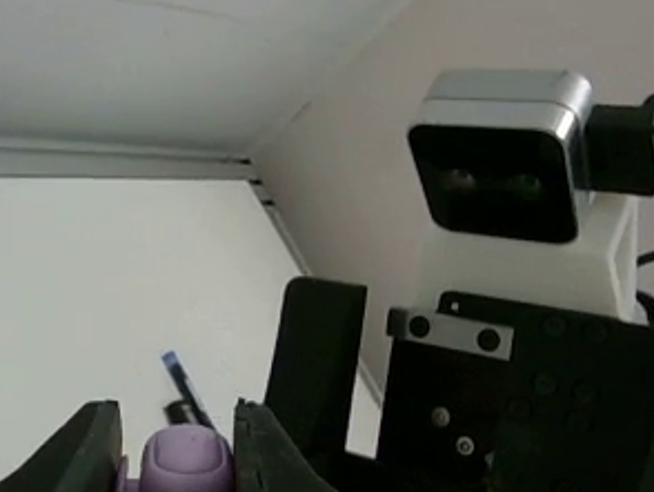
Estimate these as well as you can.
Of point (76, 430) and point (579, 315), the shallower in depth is point (76, 430).
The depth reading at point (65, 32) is 69.4cm.
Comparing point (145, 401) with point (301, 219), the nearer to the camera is point (145, 401).
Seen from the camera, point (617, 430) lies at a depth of 21.9cm.
